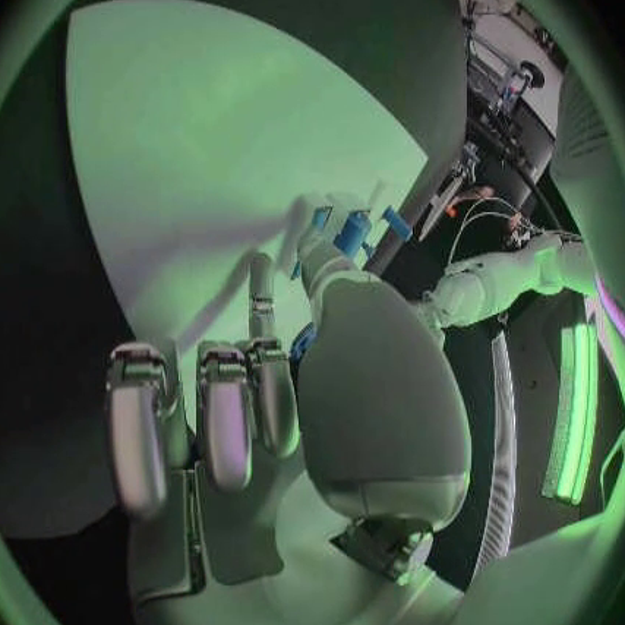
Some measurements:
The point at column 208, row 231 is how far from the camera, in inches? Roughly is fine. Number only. 3
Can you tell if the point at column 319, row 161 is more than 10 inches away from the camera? Nope.
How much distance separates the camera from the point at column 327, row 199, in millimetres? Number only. 137
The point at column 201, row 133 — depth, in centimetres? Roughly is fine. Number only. 5
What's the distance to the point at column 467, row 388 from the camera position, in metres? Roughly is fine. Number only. 1.48
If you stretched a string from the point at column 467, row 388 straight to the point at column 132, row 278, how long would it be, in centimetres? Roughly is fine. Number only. 217
